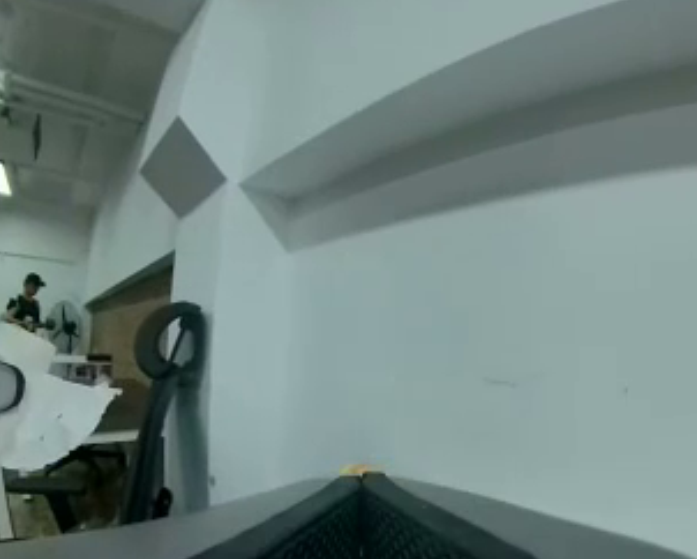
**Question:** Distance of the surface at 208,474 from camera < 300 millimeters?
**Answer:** nope

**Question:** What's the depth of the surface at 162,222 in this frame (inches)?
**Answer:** 58.8 inches

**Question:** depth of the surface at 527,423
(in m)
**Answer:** 0.434 meters

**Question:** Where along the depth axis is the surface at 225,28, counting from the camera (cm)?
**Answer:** 85.2 centimeters

